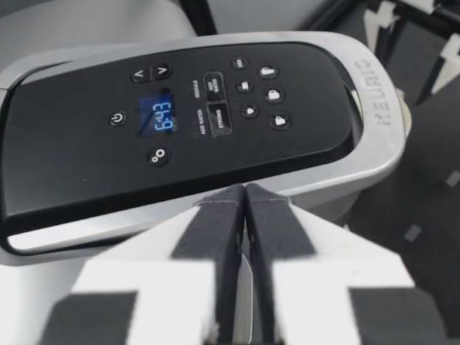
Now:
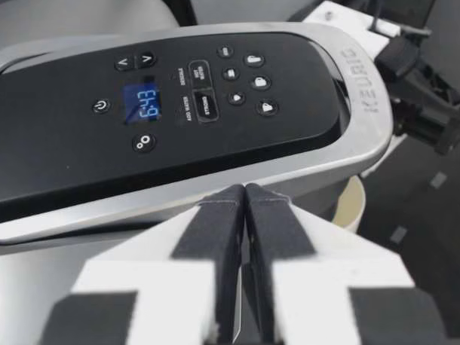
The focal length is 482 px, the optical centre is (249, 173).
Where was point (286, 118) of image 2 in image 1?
[299, 132]
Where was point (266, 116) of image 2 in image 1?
[279, 130]
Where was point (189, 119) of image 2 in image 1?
[203, 132]
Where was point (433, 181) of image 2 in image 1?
[449, 179]
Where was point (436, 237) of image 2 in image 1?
[450, 237]
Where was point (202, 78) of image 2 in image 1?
[216, 91]
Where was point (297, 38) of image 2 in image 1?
[311, 48]
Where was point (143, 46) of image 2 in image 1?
[158, 57]
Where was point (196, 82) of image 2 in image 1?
[210, 95]
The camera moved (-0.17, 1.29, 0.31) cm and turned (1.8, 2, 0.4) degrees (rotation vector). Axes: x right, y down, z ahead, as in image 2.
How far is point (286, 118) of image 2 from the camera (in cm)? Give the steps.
In image 1: (299, 132)
Lens distortion: small
Corrected for the turn = (299, 132) rotated by (-1.8, -2, -0.4) degrees = (282, 147)
Shift in y = 147 - 118 = 29 px
Pixels from centre = 147 - 173 = -26 px
Depth = (focal length · move down - pixels from centre · move ahead) / shift = (482 · 1.29 - (-26) · 0.31) / 29 = (621.78 - (-8.06)) / 29 = 629.84 / 29 = 21.7 cm
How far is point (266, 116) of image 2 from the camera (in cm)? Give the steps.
In image 1: (279, 130)
Lens distortion: small
Corrected for the turn = (279, 130) rotated by (-1.8, -2, -0.4) degrees = (262, 145)
Shift in y = 145 - 116 = 29 px
Pixels from centre = 145 - 173 = -28 px
Depth = (focal length · move down - pixels from centre · move ahead) / shift = (482 · 1.29 - (-28) · 0.31) / 29 = (621.78 - (-8.68)) / 29 = 630.46 / 29 = 21.7 cm
